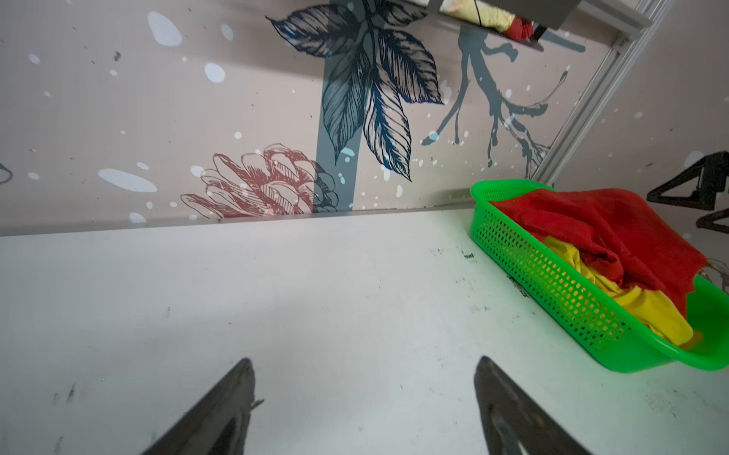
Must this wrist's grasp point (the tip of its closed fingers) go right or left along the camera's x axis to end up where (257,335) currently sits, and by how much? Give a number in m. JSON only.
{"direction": "left", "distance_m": 0.120}

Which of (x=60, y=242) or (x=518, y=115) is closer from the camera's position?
(x=60, y=242)

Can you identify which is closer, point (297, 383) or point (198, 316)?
point (297, 383)

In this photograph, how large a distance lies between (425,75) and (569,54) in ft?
1.151

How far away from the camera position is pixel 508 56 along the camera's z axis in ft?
1.657

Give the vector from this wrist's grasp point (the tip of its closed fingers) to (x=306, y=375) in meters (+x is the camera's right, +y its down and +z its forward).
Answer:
(-0.059, 0.102, 0.178)

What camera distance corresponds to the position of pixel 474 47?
47.1 centimetres

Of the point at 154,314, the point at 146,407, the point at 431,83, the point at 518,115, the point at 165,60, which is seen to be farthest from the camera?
the point at 518,115

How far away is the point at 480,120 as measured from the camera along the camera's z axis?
0.570m

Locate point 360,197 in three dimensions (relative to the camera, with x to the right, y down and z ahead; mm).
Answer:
(-6, -50, 556)

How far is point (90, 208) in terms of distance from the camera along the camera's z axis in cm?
37.5

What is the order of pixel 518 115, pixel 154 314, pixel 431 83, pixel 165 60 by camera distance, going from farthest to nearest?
1. pixel 518 115
2. pixel 431 83
3. pixel 165 60
4. pixel 154 314

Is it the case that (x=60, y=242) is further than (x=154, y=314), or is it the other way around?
(x=60, y=242)

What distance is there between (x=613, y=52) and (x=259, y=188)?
816 millimetres

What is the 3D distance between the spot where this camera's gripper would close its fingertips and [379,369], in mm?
228

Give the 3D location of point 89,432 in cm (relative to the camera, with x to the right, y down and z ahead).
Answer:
(-22.0, 15.8, 20.5)

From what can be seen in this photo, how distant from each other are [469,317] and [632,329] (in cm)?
18.1

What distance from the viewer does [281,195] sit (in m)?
0.484

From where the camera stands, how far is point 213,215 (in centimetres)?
45.1

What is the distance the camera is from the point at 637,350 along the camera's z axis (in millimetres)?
319

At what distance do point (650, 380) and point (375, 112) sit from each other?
567 mm

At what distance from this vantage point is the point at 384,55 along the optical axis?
0.422 metres

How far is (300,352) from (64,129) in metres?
0.393

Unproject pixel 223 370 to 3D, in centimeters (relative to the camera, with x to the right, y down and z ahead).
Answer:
(-14.1, 14.1, 25.9)

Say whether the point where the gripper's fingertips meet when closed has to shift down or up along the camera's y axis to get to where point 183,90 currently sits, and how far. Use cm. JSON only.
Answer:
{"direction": "up", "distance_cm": 21.8}

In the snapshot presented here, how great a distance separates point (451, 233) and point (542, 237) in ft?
0.524

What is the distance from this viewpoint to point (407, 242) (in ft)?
1.601
